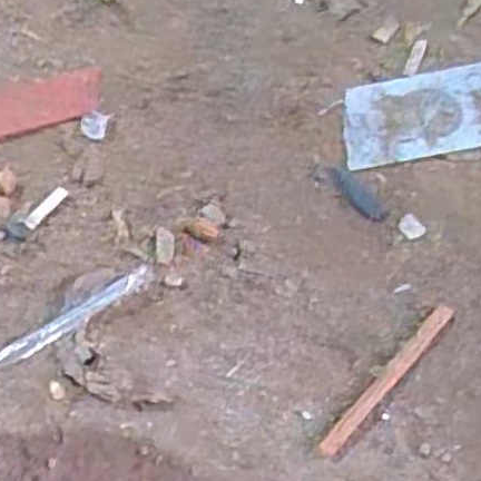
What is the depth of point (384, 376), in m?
0.437
